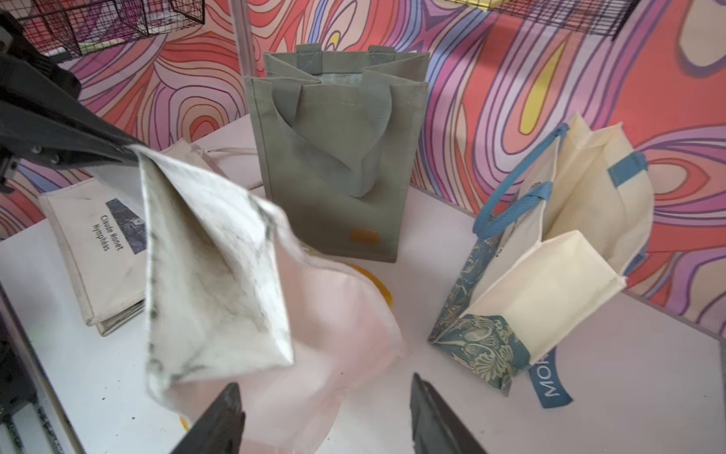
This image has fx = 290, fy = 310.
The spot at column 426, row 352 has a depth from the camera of 465 millimeters.
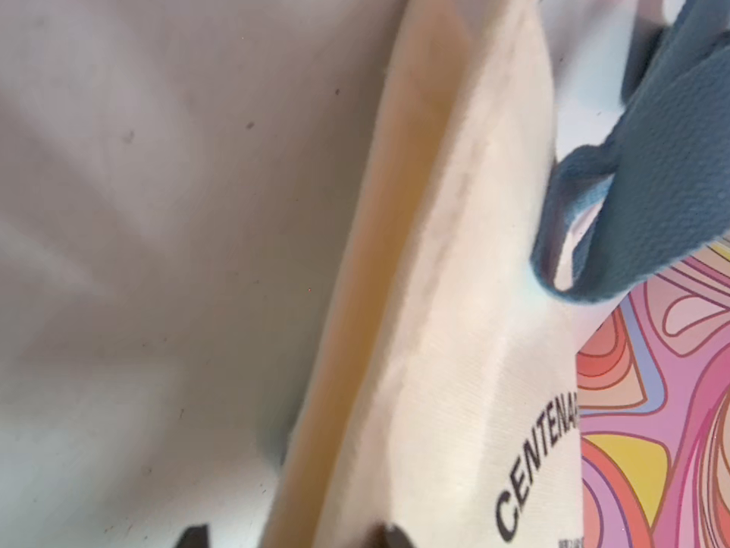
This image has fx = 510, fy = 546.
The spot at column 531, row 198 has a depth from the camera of 144 millimeters.
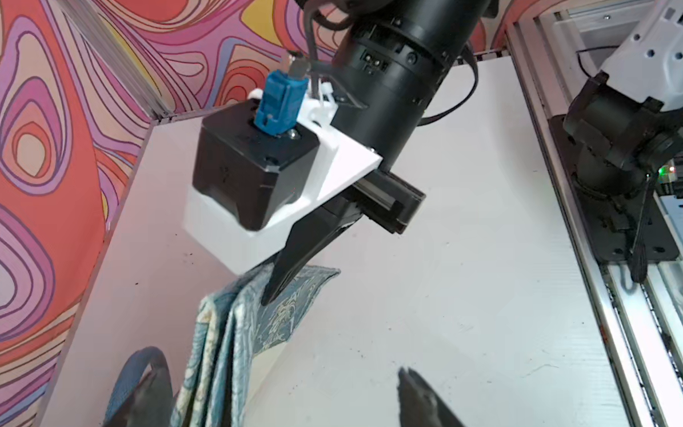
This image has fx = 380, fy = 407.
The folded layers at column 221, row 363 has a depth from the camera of 151 millimeters.
